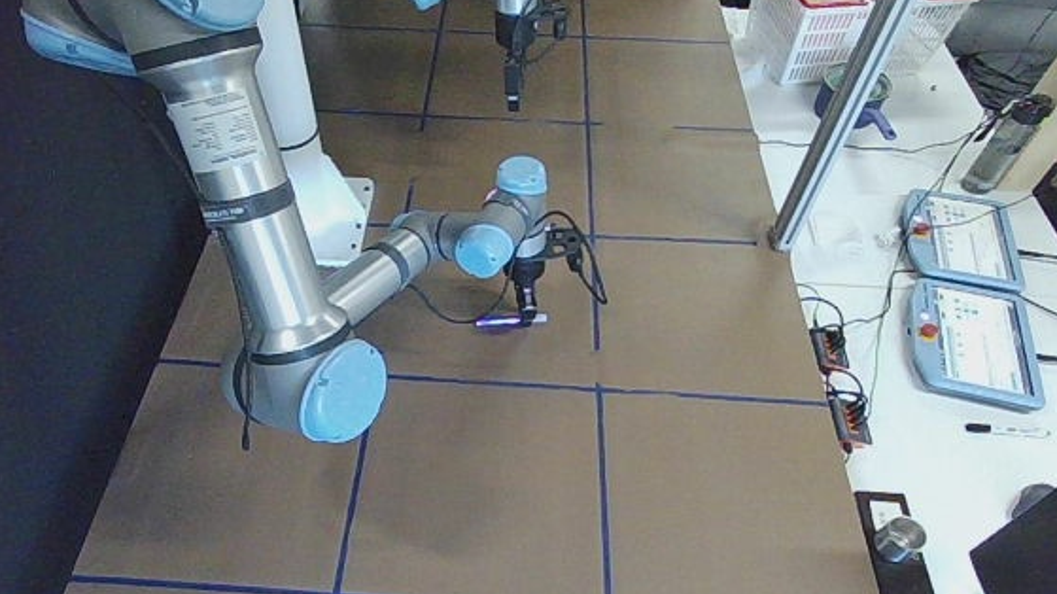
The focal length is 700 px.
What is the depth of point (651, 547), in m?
1.067
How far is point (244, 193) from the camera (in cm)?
66.1
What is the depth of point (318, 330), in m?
0.735
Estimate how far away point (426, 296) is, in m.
1.355
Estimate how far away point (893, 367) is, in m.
1.397
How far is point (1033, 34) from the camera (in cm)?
253.0
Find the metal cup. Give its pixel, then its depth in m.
(901, 538), 1.091 m
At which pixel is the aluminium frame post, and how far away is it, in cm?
(834, 142), 122.4 cm
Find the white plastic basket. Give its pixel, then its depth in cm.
(808, 17), 179.5 cm
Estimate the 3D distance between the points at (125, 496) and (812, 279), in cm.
143.9
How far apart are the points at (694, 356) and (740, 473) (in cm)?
24.7
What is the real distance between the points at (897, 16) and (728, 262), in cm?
49.2
